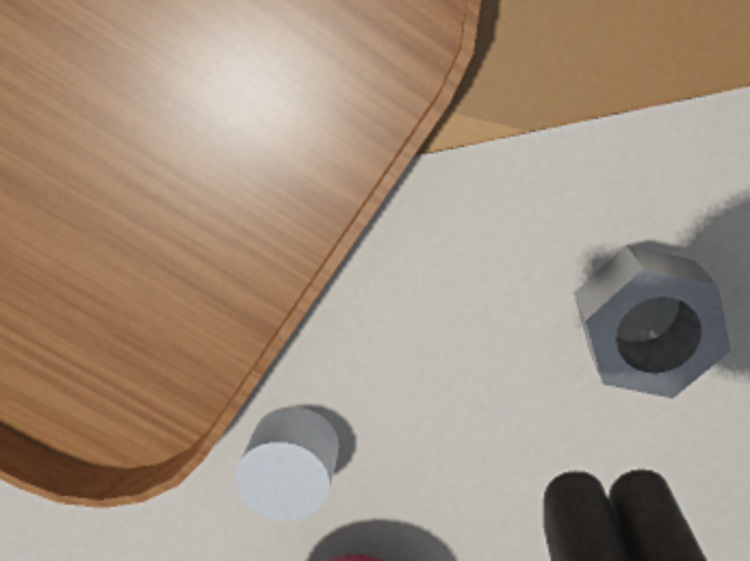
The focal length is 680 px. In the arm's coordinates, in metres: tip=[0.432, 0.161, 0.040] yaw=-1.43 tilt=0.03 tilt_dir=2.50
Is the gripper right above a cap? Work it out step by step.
Cap: pixel (289, 464)
Where the gripper would land: (548, 327)
Error right in the image ≈ -0.083 m
Error up in the image ≈ -0.037 m
Image right, in the arm's axes = (cos(yaw), sin(yaw)) = (cos(-1.43), sin(-1.43)) = (0.140, -0.990)
Image up, in the arm's axes = (-sin(yaw), cos(yaw)) = (0.990, 0.140)
Move = error right * image right + error up * image up = -0.083 * (0.140, -0.990) + (-0.037) * (0.990, 0.140) = (-0.048, 0.077) m
Goal = tip + move = (0.432, 0.161) + (-0.048, 0.077) = (0.384, 0.238) m
Length of the move = sqrt((-0.048)^2 + 0.077^2) = 0.091 m
Lined up (within 0.02 m)? 0.091 >= 0.02, so no
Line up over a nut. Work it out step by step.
Nut: pixel (668, 349)
Where the gripper would land: (548, 327)
Error right in the image ≈ 0.037 m
Error up in the image ≈ -0.003 m
Image right, in the arm's axes = (cos(yaw), sin(yaw)) = (cos(-1.43), sin(-1.43)) = (0.140, -0.990)
Image up, in the arm's axes = (-sin(yaw), cos(yaw)) = (0.990, 0.140)
Move = error right * image right + error up * image up = 0.037 * (0.140, -0.990) + (-0.003) * (0.990, 0.140) = (0.002, -0.037) m
Goal = tip + move = (0.432, 0.161) + (0.002, -0.037) = (0.434, 0.124) m
Length of the move = sqrt(0.002^2 + (-0.037)^2) = 0.037 m
Lined up to begin with (within 0.02 m)? 0.037 >= 0.02, so no
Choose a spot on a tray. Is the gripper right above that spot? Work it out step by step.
Tray: pixel (72, 76)
Where the gripper would land: (548, 327)
Error right in the image ≈ -0.138 m
Error up in the image ≈ 0.083 m
Image right, in the arm's axes = (cos(yaw), sin(yaw)) = (cos(-1.43), sin(-1.43)) = (0.140, -0.990)
Image up, in the arm's axes = (-sin(yaw), cos(yaw)) = (0.990, 0.140)
Move = error right * image right + error up * image up = -0.138 * (0.140, -0.990) + 0.083 * (0.990, 0.140) = (0.063, 0.148) m
Goal = tip + move = (0.432, 0.161) + (0.063, 0.148) = (0.495, 0.309) m
Length of the move = sqrt(0.063^2 + 0.148^2) = 0.161 m
Lined up (within 0.02 m)? 0.161 >= 0.02, so no
